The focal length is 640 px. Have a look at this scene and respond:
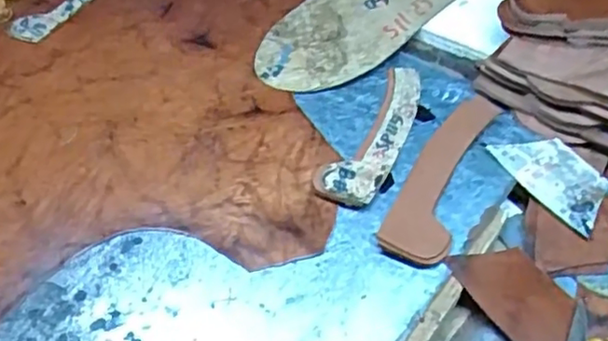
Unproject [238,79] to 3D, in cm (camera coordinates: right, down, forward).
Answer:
(-7.3, -10.1, 71.1)

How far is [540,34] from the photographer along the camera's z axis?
66.0cm

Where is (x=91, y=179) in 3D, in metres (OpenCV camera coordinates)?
(-0.202, 0.008, 0.607)

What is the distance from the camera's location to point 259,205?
23.18 inches

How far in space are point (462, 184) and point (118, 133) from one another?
34.6cm

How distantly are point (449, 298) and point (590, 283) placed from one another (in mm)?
131

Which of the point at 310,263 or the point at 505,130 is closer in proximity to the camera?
the point at 310,263

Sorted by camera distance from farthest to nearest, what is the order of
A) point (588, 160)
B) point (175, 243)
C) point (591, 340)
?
point (588, 160)
point (175, 243)
point (591, 340)

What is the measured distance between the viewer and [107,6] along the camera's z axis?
0.822 meters

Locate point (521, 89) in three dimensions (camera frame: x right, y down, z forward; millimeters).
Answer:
(222, -82, 652)

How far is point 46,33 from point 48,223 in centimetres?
30.8

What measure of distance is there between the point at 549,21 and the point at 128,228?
458 millimetres

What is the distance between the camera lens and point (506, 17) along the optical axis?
2.219 feet

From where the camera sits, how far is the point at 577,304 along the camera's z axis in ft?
1.738

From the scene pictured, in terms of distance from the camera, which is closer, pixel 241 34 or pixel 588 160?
pixel 588 160

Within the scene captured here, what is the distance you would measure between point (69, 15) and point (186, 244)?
15.62 inches

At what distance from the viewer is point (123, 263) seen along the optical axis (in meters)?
0.546

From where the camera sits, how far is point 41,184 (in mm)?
604

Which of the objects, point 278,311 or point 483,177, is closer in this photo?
point 278,311

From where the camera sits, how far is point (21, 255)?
55.0 cm

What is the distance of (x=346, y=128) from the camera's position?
661mm

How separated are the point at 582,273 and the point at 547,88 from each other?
0.191m

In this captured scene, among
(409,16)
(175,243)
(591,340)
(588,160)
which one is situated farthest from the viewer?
(409,16)
